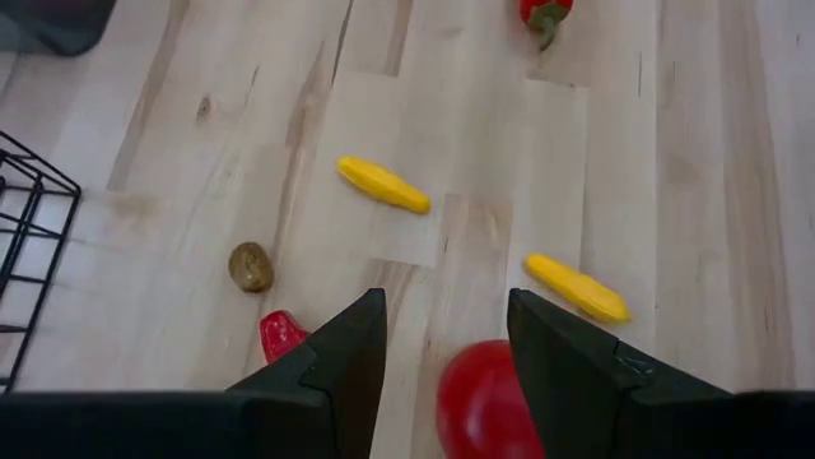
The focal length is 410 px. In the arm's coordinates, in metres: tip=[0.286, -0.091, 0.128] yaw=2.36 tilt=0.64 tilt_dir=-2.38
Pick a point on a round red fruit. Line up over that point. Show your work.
Round red fruit: at (481, 402)
Spot straight below the gripper: (424, 334)
Offset right in the picture ≈ 0.023 m
Offset up in the picture ≈ -0.032 m
Picture right, in the arm's axes = (cos(yaw), sin(yaw)) = (cos(2.36), sin(2.36)) = (-0.710, 0.704)
Picture up, in the arm's axes = (-sin(yaw), cos(yaw)) = (-0.704, -0.710)
Move = offset right * picture right + offset up * picture up = 0.023 * (-0.710, 0.704) + (-0.032) * (-0.704, -0.710) = (0.006, 0.039) m
Target = tip + move = (0.286, -0.091) + (0.006, 0.039) = (0.292, -0.052) m
Length of the move = sqrt(0.006^2 + 0.039^2) = 0.039 m
Already lined up (within 0.02 m)? 0.039 >= 0.02, so no
